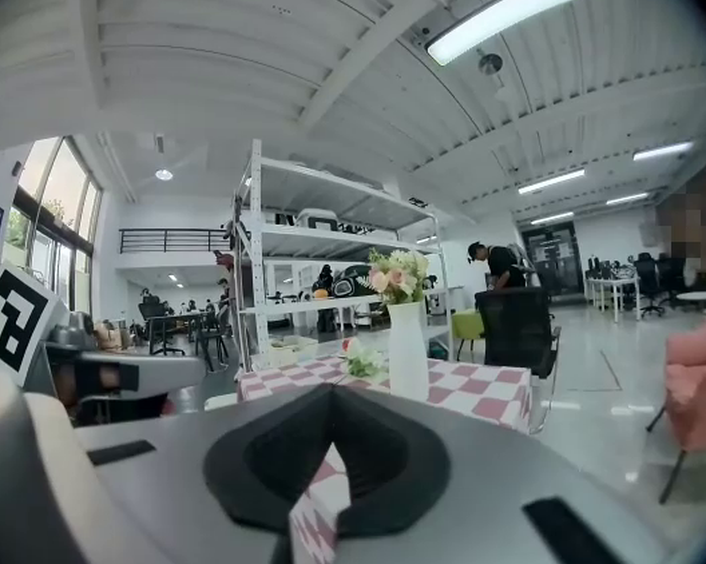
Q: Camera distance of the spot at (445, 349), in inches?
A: 92.6 inches
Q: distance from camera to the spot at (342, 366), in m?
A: 0.758 meters
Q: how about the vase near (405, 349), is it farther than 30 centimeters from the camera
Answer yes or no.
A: yes
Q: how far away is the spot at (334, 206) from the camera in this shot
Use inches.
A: 68.5 inches
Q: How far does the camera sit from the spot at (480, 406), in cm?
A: 35.5 centimeters
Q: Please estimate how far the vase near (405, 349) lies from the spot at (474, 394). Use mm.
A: 210 millimeters
